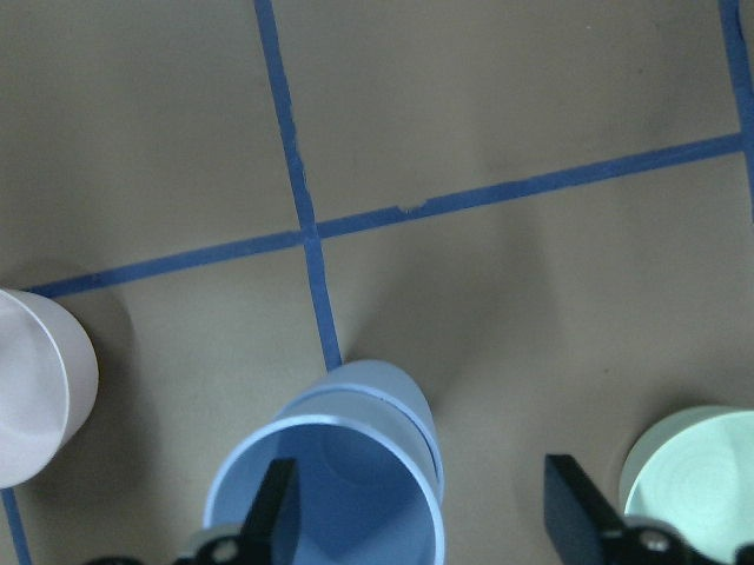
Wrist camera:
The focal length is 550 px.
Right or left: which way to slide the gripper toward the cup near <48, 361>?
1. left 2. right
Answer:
1. left
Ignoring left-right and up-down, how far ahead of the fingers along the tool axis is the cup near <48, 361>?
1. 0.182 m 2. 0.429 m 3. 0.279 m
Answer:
1. 0.182 m
